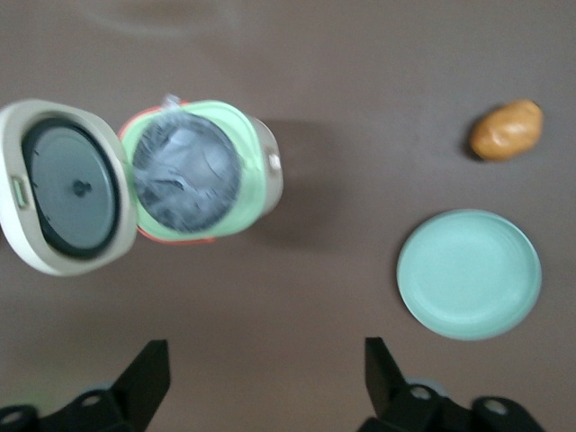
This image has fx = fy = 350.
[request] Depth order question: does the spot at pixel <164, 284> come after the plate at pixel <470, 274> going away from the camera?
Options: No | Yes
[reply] Yes
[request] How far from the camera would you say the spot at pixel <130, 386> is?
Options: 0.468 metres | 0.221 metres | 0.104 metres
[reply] 0.104 metres
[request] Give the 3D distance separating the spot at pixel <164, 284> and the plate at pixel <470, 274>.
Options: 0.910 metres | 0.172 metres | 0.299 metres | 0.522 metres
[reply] 0.522 metres
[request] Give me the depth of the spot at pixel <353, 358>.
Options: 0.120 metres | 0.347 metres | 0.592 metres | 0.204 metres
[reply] 0.592 metres
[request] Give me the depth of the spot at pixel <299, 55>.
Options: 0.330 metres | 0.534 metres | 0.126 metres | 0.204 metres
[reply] 0.534 metres
